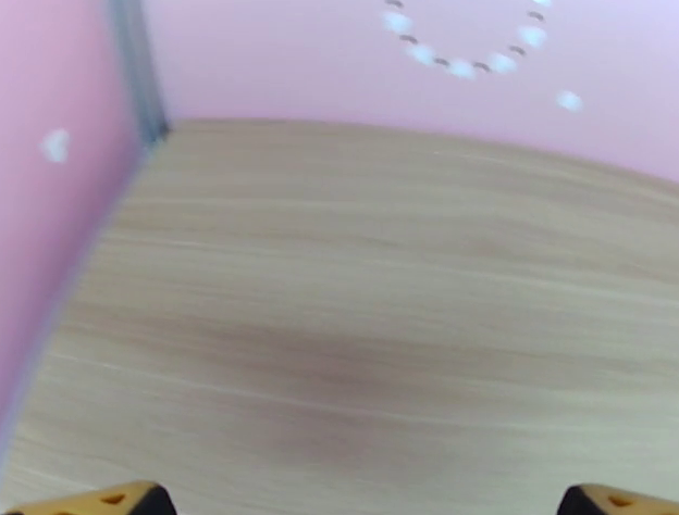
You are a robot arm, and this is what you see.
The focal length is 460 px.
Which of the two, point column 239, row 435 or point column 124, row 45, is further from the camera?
point column 124, row 45
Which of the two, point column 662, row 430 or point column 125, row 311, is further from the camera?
point column 125, row 311
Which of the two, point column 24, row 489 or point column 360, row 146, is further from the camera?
point column 360, row 146
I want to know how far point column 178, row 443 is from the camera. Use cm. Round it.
28
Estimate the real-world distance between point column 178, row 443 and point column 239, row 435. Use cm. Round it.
4
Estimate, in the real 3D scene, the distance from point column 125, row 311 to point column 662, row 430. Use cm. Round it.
44
